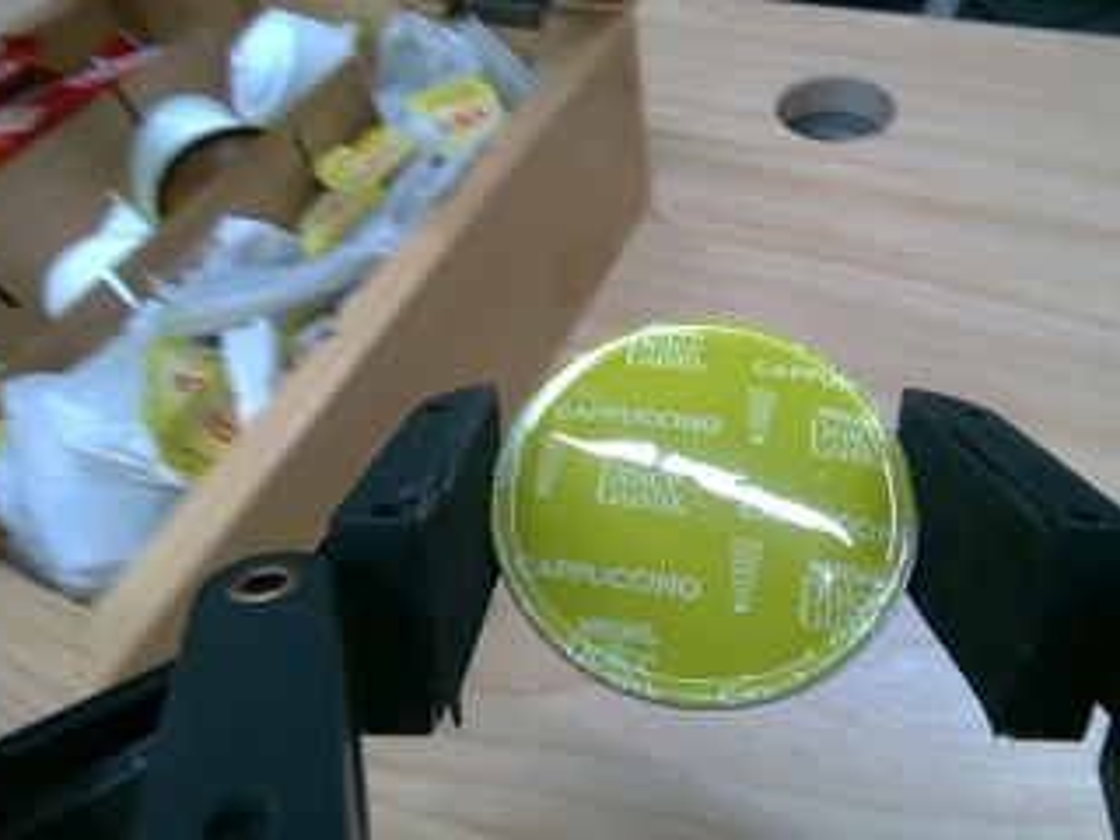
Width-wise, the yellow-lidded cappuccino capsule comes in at 4.5 centimetres.
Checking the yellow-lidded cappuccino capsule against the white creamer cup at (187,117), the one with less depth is the yellow-lidded cappuccino capsule.
